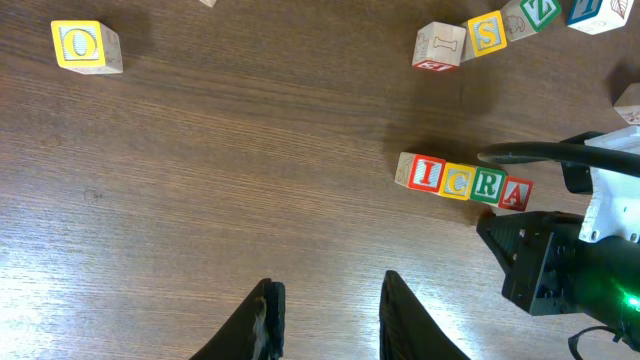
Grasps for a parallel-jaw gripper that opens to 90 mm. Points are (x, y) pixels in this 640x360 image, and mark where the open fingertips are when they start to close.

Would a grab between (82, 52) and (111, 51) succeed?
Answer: No

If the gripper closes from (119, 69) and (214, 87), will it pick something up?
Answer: No

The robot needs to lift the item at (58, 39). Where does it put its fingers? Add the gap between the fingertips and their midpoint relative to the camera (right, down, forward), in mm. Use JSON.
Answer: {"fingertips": [[43, 39], [145, 67]], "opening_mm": 71, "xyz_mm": [-170, -96, 244]}

